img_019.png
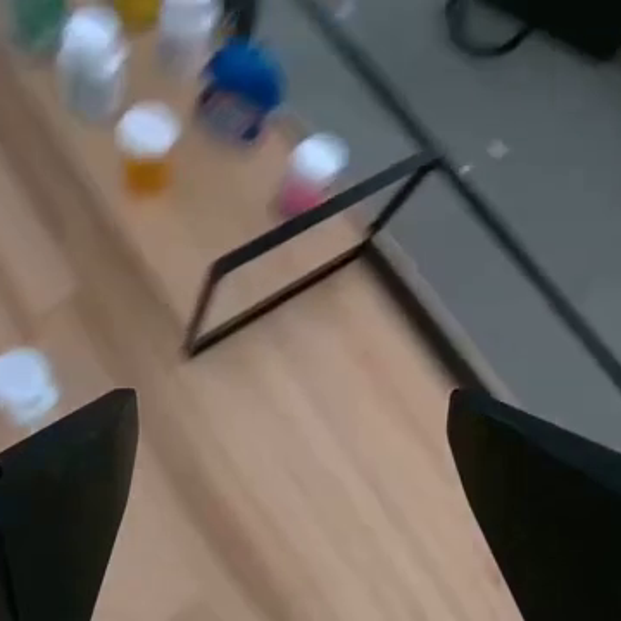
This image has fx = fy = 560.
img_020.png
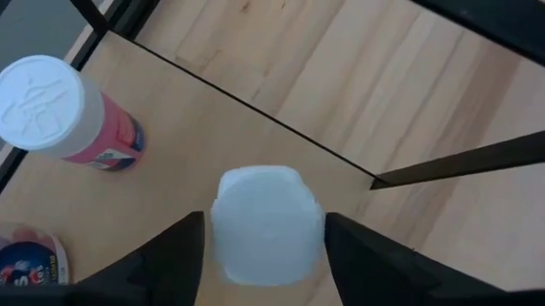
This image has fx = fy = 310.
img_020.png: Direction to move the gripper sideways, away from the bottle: right.
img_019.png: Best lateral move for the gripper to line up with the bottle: left.
